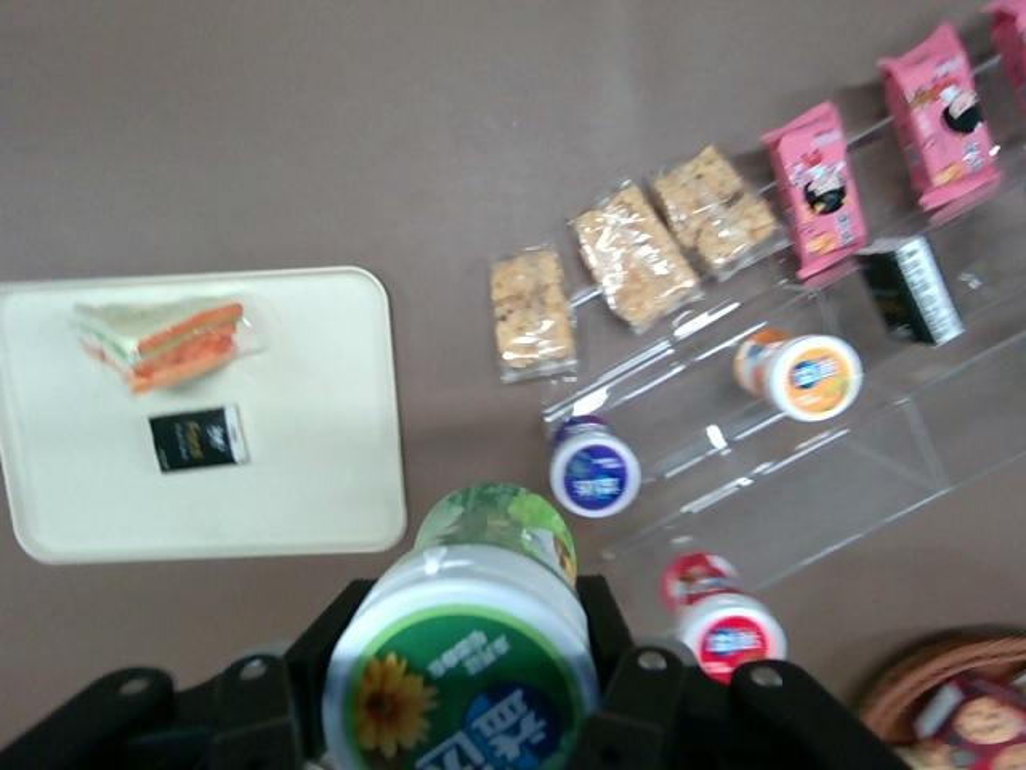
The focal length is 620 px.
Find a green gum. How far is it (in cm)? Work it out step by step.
Pixel: (465, 648)
Edges: (347, 626), (587, 626)
Apparent size = 587 - 347 = 240 px
Real size ≈ 4.7 cm
Depth = focal length × real size / apparent size = 620 × 4.7 / 240 = 12.1 cm
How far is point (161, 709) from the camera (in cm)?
9.6
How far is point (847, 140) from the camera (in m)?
0.53
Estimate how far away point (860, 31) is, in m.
0.52
